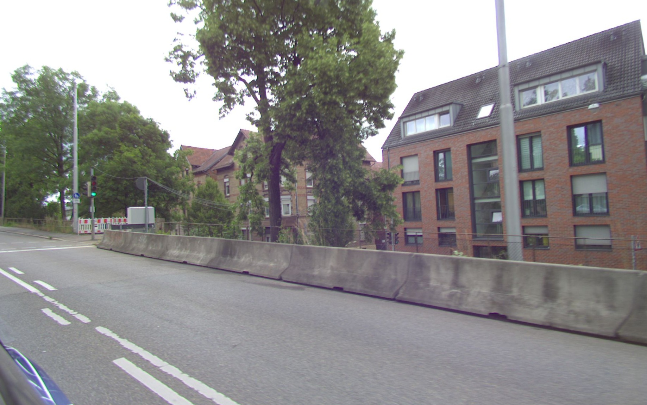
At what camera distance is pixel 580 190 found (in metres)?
20.0

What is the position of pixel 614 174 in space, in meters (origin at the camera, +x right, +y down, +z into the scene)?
(15.26, -1.42, 18.73)

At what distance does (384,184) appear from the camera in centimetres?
1294

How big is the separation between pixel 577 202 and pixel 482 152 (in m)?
7.60

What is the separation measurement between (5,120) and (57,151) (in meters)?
4.74

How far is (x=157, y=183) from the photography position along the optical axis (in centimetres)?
2684

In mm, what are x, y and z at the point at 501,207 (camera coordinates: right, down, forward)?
(13911, 366, 27857)

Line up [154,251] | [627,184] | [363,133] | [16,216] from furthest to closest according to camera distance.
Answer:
[16,216] > [627,184] > [363,133] > [154,251]

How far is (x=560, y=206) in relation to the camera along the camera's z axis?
67.3 feet

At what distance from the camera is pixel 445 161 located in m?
25.8

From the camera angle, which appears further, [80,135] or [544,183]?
[80,135]

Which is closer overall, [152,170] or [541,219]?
[541,219]

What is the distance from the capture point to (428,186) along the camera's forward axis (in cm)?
2635

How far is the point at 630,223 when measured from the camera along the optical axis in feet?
59.9

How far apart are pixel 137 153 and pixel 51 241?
8.73 meters

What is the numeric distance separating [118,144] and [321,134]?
909 inches

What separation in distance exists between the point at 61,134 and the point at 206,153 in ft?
87.7

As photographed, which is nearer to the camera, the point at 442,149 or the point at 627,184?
the point at 627,184

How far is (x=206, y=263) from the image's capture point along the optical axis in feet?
33.5

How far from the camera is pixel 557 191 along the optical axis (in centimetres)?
2058

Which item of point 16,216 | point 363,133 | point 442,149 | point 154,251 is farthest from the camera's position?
point 16,216

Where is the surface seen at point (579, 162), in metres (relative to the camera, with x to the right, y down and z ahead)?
(14.35, -2.19, 19.98)

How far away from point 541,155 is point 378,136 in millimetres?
12044
